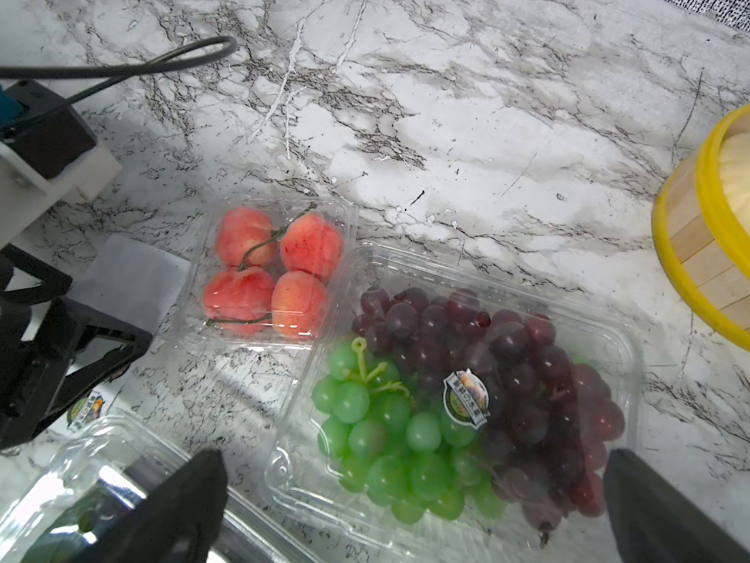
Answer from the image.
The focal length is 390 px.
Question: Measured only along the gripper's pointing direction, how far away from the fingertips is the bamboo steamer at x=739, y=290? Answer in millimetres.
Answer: About 152 mm.

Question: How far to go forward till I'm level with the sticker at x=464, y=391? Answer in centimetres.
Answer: About 7.9 cm.

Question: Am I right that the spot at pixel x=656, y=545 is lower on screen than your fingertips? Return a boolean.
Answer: True.

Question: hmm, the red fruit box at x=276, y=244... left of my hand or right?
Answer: Left.

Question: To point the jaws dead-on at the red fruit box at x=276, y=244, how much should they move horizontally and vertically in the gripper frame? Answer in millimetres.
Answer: Left by 97 mm, then down by 26 mm.

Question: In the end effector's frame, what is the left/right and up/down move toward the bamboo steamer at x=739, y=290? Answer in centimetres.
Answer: Right by 20.2 cm, then down by 4.3 cm.

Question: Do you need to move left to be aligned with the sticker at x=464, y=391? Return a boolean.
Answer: False

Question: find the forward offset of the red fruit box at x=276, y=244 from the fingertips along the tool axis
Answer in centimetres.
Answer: About 17.7 cm.

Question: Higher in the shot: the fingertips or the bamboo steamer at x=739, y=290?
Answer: The bamboo steamer at x=739, y=290.

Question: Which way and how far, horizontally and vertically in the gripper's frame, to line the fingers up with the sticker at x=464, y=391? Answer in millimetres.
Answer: Right by 21 mm, then down by 52 mm.

